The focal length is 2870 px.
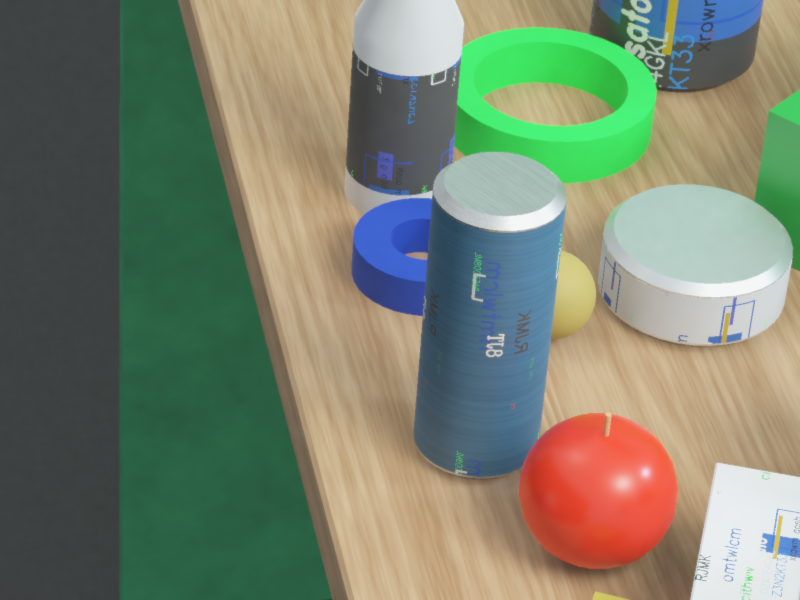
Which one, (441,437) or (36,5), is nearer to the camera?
(441,437)

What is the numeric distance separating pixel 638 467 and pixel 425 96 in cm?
25.1

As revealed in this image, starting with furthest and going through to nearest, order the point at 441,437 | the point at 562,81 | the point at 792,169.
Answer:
the point at 562,81
the point at 792,169
the point at 441,437

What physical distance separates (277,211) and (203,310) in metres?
0.542

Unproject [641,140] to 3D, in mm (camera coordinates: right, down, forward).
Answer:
(117, -77, 1387)

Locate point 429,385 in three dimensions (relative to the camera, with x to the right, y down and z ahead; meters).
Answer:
(0.012, 0.035, 1.174)

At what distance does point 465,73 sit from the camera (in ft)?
4.600

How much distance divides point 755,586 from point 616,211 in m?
0.261

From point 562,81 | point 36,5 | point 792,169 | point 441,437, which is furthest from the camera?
point 36,5

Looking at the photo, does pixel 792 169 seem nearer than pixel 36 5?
Yes

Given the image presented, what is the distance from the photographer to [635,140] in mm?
1382

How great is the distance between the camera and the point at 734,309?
126.1 centimetres

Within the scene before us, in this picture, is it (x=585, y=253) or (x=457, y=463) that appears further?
(x=585, y=253)

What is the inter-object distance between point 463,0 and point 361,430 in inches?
14.27

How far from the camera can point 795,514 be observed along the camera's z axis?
3.675 ft

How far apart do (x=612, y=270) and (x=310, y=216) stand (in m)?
0.152

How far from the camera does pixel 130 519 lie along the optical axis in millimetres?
1972

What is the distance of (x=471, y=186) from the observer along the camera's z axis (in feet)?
3.704

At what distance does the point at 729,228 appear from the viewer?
129.0 cm

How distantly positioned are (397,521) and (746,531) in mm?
148

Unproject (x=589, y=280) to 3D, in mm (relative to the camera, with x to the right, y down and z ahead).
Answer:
(83, -9, 1258)

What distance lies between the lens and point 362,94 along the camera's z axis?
1.308 meters

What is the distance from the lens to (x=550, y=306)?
1153mm
